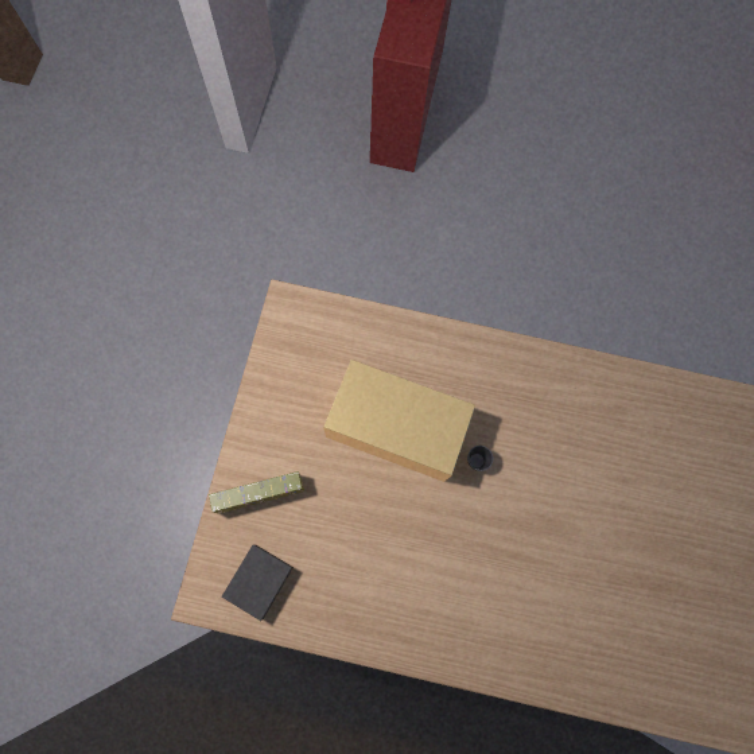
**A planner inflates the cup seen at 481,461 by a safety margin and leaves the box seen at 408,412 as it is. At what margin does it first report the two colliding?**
roughly 2.3 centimeters

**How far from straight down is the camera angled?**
roughly 16°

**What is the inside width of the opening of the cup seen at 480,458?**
roughly 4.4 centimeters

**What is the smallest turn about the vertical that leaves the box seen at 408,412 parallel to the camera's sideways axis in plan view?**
roughly 20°

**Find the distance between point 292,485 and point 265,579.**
roughly 17.0 centimeters

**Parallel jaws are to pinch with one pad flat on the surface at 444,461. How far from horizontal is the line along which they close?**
roughly 90°

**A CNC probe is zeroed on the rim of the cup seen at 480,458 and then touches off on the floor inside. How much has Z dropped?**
roughly 3.7 centimeters

